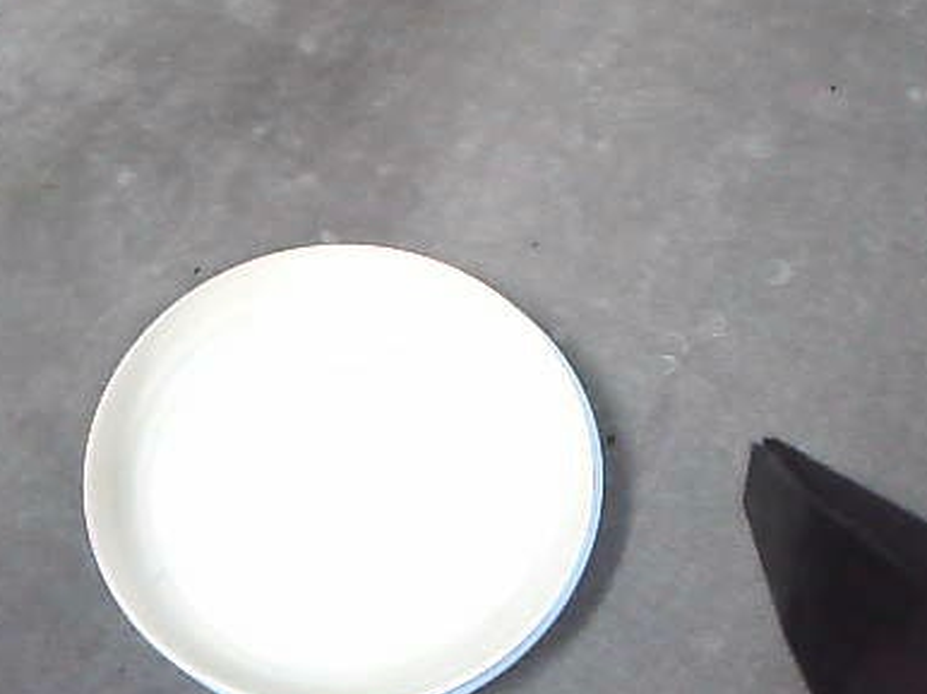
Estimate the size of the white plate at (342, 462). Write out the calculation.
Physical size ≈ 19.7 cm
Opposite edges: (168, 657), (516, 309)
Size in the image = √((516 - 168)² + (657 - 309)²) = 492 px
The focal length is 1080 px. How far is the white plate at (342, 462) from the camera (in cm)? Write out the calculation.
Distance = focal length · physical size / size in the image = 1080 · 19.7 / 492 = 43.2 cm
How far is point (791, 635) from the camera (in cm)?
11.2
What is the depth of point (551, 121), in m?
0.57
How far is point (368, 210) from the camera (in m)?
0.55
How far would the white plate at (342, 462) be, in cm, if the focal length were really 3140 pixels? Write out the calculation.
Distance = focal length · physical size / size in the image = 3140 · 19.7 / 492 = 125.7 cm
